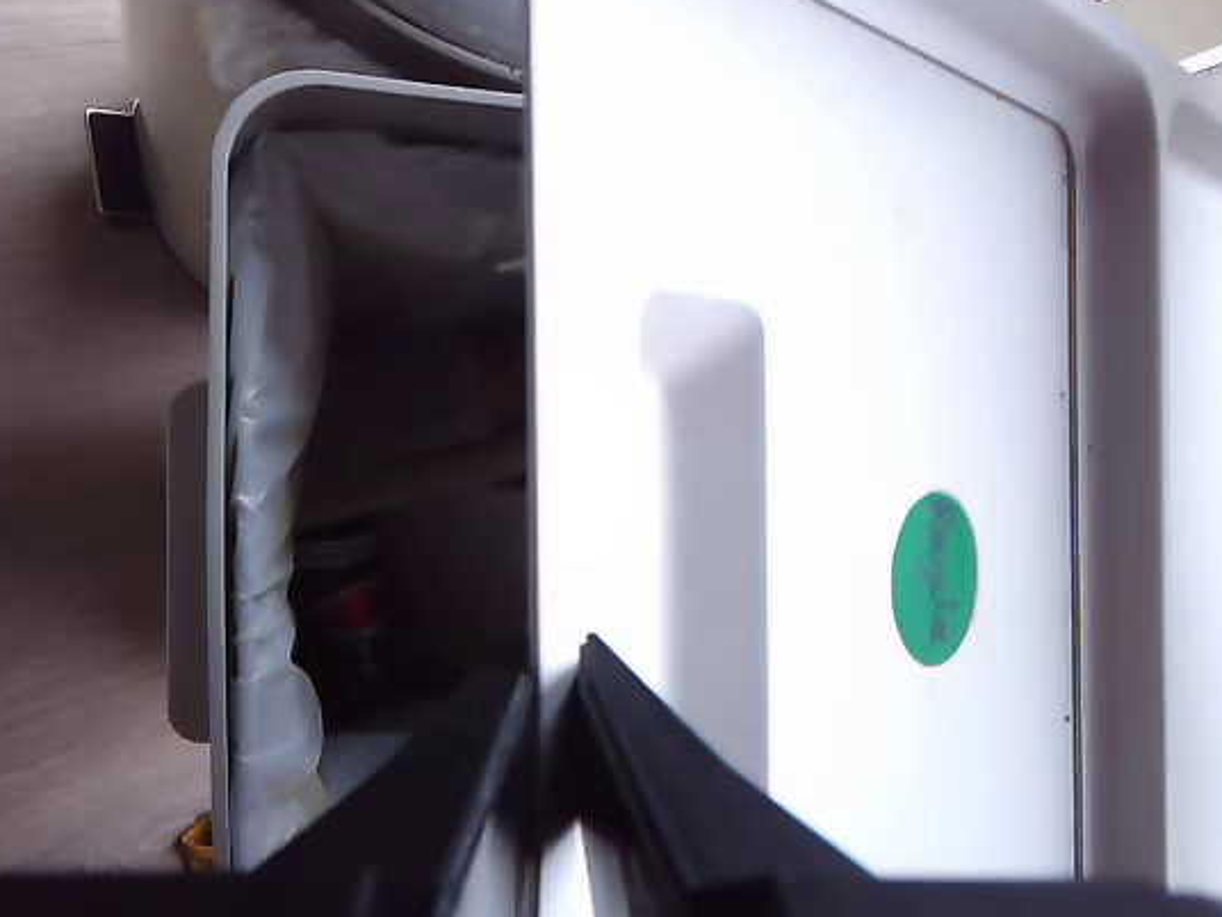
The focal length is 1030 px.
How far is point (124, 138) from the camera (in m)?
0.846
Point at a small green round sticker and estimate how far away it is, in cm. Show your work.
Position in the image: (931, 580)
Endpoints: (934, 491), (934, 664)
Size in pixels = 664 − 491 = 173 px
Real size ≈ 3.6 cm
Depth = focal length × real size ÷ size in pixels = 1030 × 3.6 ÷ 173 = 21.4 cm
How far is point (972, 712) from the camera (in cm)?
22.2
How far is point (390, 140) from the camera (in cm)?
29.5
